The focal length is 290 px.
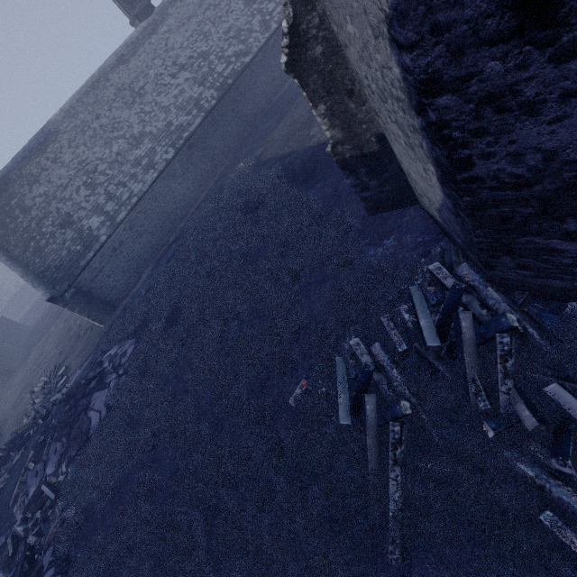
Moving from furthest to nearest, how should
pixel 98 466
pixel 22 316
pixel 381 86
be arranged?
pixel 22 316 > pixel 98 466 > pixel 381 86

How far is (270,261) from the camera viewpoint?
9531 mm

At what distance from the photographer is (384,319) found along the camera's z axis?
5.42 meters

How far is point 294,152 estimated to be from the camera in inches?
541

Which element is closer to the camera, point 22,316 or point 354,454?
point 354,454

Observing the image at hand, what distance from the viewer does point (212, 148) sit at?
20.1 metres

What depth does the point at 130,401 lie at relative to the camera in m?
10.0

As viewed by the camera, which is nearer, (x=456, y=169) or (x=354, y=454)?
(x=456, y=169)

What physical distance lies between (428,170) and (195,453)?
23.6 ft

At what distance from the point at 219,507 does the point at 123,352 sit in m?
10.1

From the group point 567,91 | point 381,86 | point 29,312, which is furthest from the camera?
point 29,312

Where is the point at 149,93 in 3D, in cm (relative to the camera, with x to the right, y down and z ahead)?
(-962, -1348, 1992)

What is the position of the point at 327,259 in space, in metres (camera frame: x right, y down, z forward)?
(1.04, -0.77, 7.62)

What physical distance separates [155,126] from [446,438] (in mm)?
22758

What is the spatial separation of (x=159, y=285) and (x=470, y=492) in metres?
14.0

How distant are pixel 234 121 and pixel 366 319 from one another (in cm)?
2034

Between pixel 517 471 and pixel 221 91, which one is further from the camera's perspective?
pixel 221 91

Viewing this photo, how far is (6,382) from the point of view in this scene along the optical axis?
2858cm

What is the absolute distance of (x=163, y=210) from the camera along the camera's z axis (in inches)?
752

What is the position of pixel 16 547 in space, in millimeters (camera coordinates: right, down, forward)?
(-9017, 8598, 9570)

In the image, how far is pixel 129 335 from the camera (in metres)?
14.0

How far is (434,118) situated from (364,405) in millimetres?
3936

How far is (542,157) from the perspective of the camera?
2.62 metres
